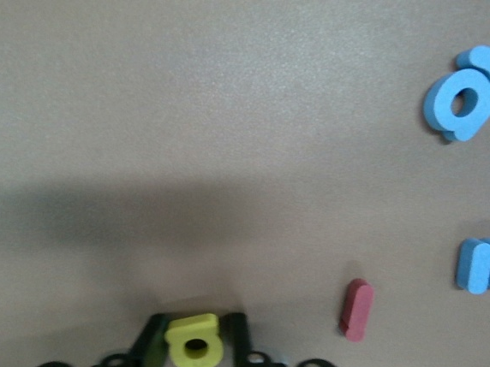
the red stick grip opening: 0.5 inches
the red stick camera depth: 5.9 inches
